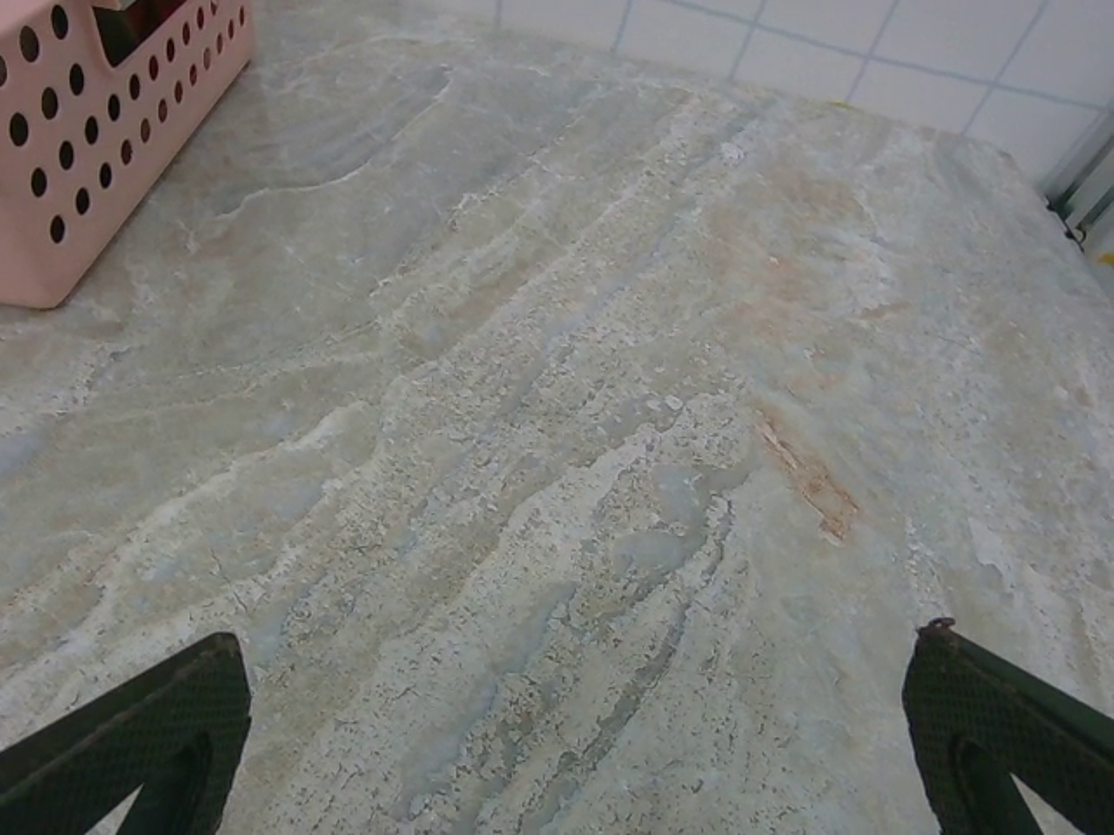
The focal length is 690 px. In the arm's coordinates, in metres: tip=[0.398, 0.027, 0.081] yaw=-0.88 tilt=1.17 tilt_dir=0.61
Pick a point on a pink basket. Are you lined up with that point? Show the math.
Pink basket: at (94, 129)
Where the gripper would land, going straight down: (518, 792)
Error right in the picture ≈ -0.145 m
Error up in the picture ≈ 0.170 m
Picture right, in the arm's axes = (cos(yaw), sin(yaw)) = (cos(-0.88), sin(-0.88)) = (0.637, -0.771)
Picture up, in the arm's axes = (-sin(yaw), cos(yaw)) = (0.771, 0.637)
Move = error right × picture right + error up × picture up = -0.145 × (0.637, -0.771) + 0.170 × (0.771, 0.637) = (0.039, 0.220) m
New position = tip + move = (0.398, 0.027) + (0.039, 0.220) = (0.437, 0.247) m
Length of the move = √(0.039² + 0.220²) = 0.223 m
Lined up (within 0.02 m)? 0.223 ≥ 0.02, so no
